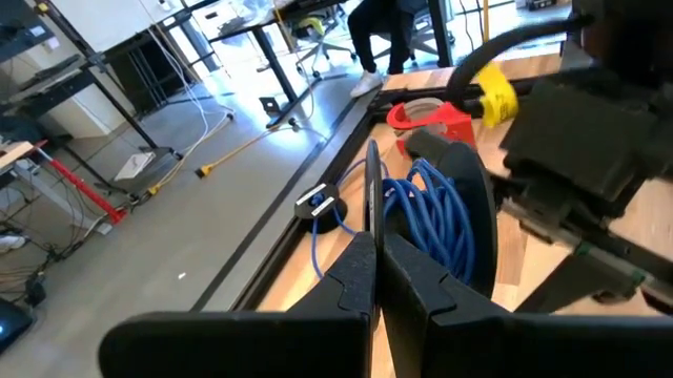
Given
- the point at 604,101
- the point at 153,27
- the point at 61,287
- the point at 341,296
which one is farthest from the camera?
the point at 153,27

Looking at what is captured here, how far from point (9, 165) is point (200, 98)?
257.1cm

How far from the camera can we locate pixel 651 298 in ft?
0.571

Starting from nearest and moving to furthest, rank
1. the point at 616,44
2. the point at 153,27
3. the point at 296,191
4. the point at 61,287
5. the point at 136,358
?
1. the point at 136,358
2. the point at 616,44
3. the point at 296,191
4. the point at 61,287
5. the point at 153,27

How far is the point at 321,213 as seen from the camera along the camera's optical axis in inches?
18.08

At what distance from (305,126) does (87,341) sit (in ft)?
6.684

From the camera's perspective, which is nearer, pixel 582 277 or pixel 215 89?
pixel 582 277

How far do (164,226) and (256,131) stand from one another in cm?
117.7

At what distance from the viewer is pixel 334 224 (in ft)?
1.551

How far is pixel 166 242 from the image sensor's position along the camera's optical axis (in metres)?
2.289

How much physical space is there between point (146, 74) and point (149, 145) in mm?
1290

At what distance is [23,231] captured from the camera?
2.861m

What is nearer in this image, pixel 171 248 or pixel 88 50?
pixel 171 248

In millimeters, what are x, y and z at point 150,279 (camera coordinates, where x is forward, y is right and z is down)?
(2024, -1130, 524)

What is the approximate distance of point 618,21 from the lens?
15.1cm

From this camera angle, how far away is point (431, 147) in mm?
216

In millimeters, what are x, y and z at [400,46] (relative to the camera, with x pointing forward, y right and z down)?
(2539, 455, -1093)

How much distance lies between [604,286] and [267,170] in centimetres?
246.5

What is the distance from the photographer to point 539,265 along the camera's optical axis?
325 mm

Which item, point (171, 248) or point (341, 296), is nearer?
point (341, 296)

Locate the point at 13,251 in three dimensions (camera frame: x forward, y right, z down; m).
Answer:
(2.861, -2.771, 0.502)

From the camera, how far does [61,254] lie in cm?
265.9

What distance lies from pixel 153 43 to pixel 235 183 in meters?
2.766
